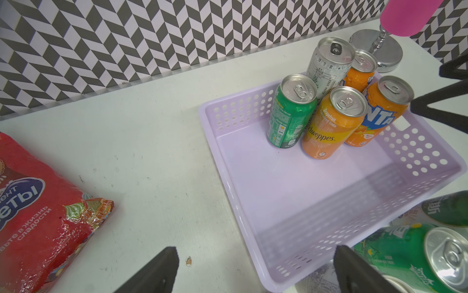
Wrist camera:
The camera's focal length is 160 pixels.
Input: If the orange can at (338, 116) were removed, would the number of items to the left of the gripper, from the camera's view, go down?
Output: No.
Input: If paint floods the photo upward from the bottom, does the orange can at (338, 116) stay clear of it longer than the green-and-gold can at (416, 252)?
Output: Yes.
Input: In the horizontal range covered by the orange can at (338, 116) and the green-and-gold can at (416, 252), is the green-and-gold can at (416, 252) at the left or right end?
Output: Right.
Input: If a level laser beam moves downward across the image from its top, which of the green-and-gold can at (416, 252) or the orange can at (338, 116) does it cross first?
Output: The orange can.
